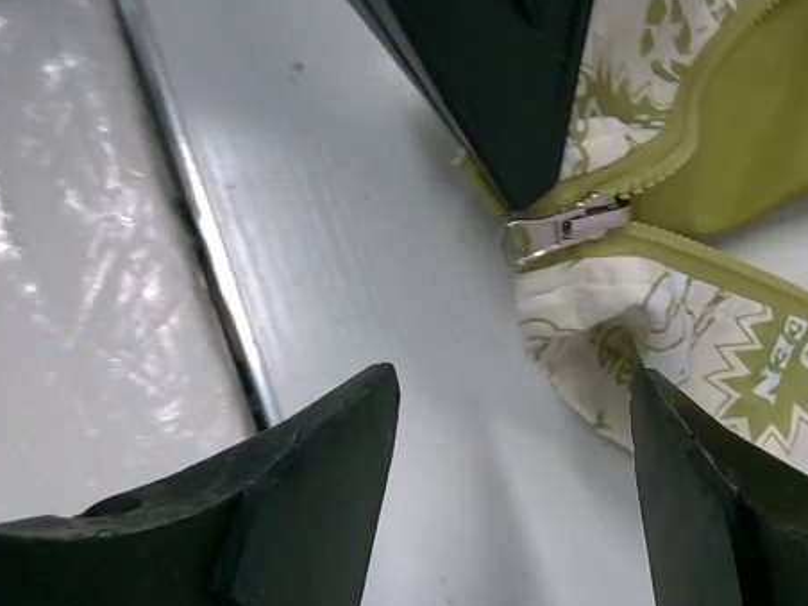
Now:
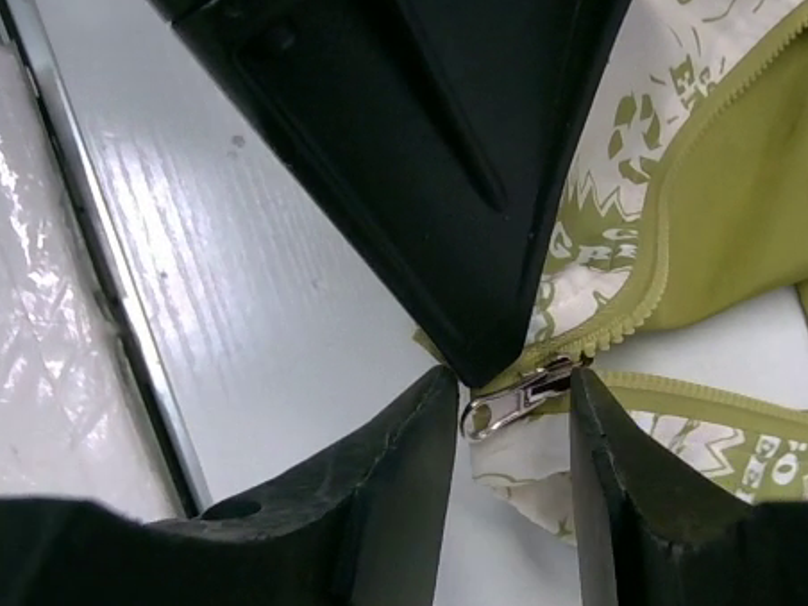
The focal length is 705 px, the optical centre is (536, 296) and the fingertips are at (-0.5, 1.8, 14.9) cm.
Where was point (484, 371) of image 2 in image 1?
[521, 188]
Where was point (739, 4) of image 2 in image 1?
out of view
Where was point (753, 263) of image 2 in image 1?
[783, 170]
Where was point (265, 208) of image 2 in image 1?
[322, 129]
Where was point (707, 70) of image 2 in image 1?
out of view
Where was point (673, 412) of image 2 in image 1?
[704, 278]
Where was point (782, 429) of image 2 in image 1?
out of view
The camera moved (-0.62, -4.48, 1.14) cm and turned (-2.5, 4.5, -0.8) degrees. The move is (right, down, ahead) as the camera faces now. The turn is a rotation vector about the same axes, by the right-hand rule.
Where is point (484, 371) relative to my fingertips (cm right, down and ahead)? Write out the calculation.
Match in image 1: (521, 188)
Lens distortion: small
Corrected for the turn = (521, 188) rotated by (2.5, -4.5, 0.8) degrees = (467, 155)
Parallax in y = 155 − 371 = -216 px
Pixels from centre = 155 − 296 = -141 px
Depth = (focal length × move down − pixels from centre × move ahead) / parallax = (705 × (-4.48) − (-141) × 1.14) / (-216) = (-3158.4 − (-160.74)) / (-216) = -2997.66 / (-216) = 13.9 cm
Right of the camera = (x − centre x) × depth / focal length = (484 − 536) × 13.9 / 705 = -1.0 cm
Down from the camera = (y − centre y) × depth / focal length = (371 − 296) × 13.9 / 705 = 1.5 cm
From the fingertips = (right, down, depth) − fingertips = (-1.0, 1.5, 13.9) − (-0.5, 1.8, 14.9) = (-0.5, -0.3, -1.0) cm
Between the fingers? maybe
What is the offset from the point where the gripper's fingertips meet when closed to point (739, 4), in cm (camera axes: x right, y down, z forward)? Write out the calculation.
Match in image 1: out of view, so can't triangulate
Depth ≈ 23.8 cm
Right of the camera = (x − centre x) × depth / focal length = (739 − 536) × 23.8 / 705 = 6.9 cm
Down from the camera = (y − centre y) × depth / focal length = (4 − 296) × 23.8 / 705 = -9.9 cm
From the fingertips = (right, down, depth) − fingertips = (6.9, -9.9, 23.8) − (-0.5, 1.8, 14.9) = (7.4, -11.7, 8.9) cm
Between the fingers? no
